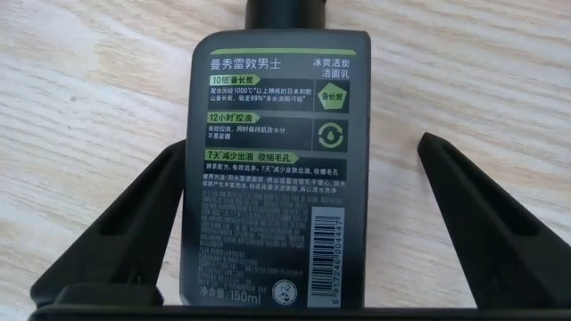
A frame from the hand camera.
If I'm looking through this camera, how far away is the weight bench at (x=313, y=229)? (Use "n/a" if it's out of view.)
n/a

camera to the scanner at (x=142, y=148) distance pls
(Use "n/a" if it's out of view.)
n/a

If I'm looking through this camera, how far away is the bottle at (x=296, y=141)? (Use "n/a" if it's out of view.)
It's about 9.6cm away.

